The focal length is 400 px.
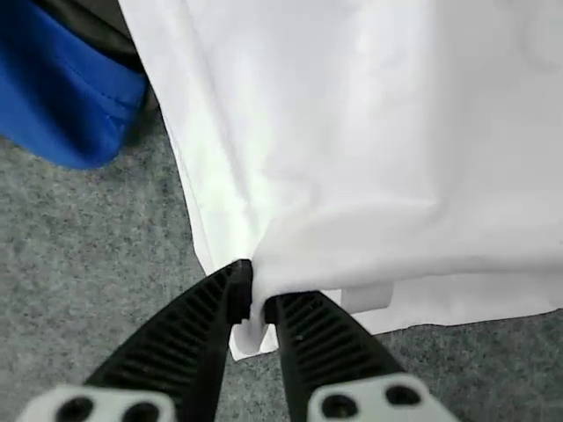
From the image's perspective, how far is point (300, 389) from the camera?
8.2cm

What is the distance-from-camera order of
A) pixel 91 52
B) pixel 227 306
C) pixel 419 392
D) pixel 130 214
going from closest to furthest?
pixel 419 392 < pixel 227 306 < pixel 91 52 < pixel 130 214

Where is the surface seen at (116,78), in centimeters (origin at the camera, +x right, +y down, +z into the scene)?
(-5.5, -4.6, 14.3)

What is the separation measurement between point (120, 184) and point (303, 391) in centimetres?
12.4

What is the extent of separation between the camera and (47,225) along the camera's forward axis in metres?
0.178

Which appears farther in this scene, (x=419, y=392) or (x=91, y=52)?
(x=91, y=52)

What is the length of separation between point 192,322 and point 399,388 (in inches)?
1.94

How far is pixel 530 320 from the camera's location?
0.167 metres

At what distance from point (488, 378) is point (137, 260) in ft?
0.531

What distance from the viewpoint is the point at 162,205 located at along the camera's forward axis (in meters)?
0.171

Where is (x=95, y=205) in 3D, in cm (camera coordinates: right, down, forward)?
(-7.6, -0.1, 17.4)

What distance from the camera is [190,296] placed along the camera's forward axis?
0.352 ft

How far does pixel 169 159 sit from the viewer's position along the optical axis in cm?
16.7

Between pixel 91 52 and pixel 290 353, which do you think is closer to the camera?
pixel 290 353

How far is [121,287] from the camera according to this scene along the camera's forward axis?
181 millimetres

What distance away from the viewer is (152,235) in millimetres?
174

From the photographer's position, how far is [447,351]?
173mm

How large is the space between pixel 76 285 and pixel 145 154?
70 millimetres

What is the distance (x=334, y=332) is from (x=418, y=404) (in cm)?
2.7

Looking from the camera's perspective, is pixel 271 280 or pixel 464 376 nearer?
pixel 271 280

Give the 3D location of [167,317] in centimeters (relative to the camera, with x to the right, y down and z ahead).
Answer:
(-2.5, 2.7, 9.9)

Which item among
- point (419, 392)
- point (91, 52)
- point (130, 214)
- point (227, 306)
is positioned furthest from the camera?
point (130, 214)
